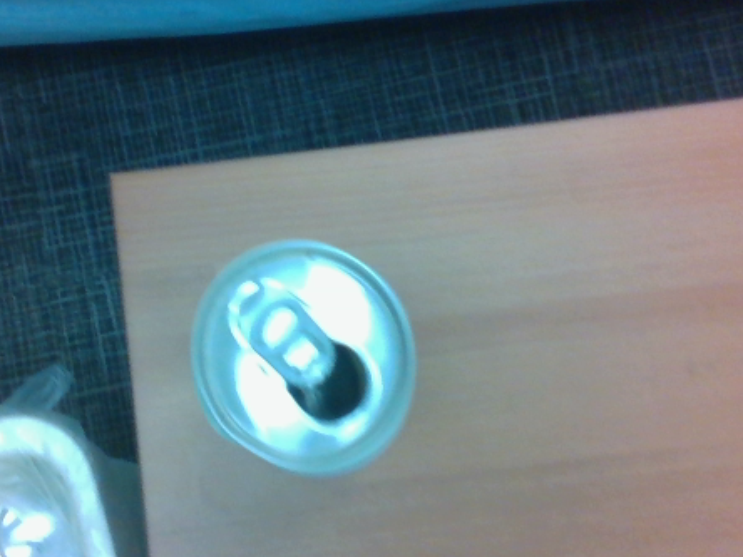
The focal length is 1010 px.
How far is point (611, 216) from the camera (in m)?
0.395
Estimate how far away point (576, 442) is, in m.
0.384
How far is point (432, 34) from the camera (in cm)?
90.2
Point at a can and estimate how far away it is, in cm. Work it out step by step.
Location: (303, 363)
Endpoints: (304, 241), (304, 472)
Apparent size = 472 - 241 = 231 px
Actual size: about 8.8 cm
Distance = focal length * actual size / apparent size = 1010 * 8.8 / 231 = 38.5 cm
